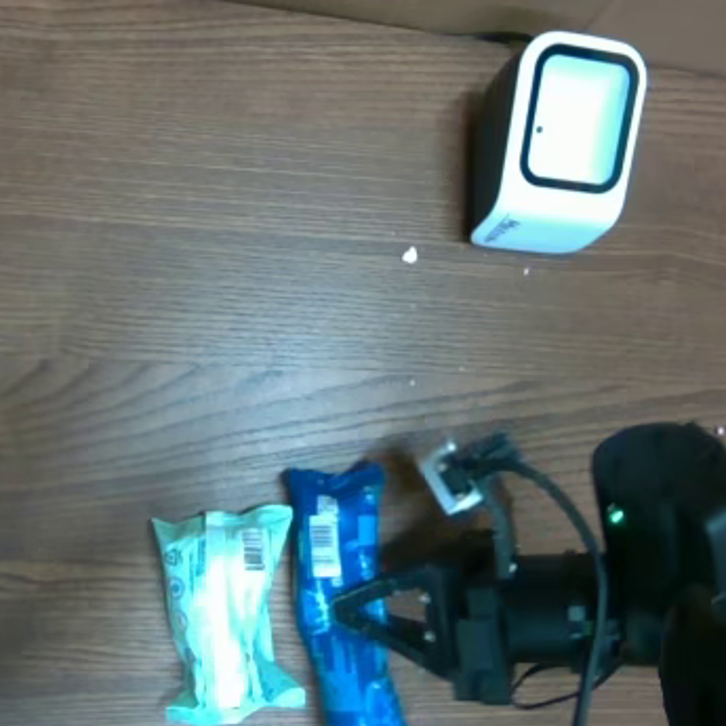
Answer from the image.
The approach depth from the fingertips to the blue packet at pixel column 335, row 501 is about 0.277 m.
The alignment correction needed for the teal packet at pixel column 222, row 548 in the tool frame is 0.043 m to the left and 0.192 m down.
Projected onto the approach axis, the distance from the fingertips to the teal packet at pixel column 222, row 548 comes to 0.247 m.
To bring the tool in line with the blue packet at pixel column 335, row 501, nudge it right.
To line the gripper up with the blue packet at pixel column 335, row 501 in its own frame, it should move 0.025 m to the right and 0.181 m down.
